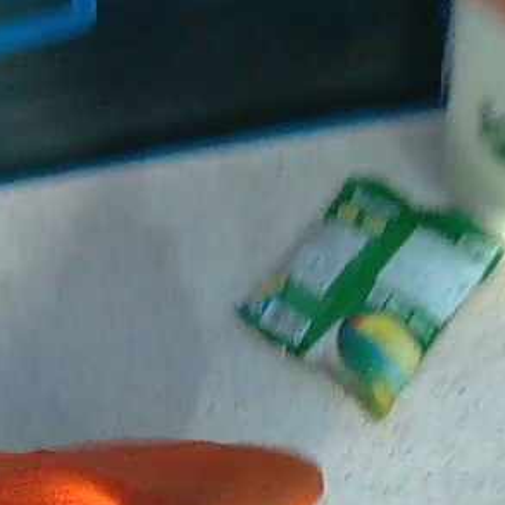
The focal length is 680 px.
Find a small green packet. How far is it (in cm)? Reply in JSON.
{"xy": [376, 280], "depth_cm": 48.7}
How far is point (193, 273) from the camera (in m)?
0.565
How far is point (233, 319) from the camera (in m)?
0.534
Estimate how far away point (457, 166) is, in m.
0.476
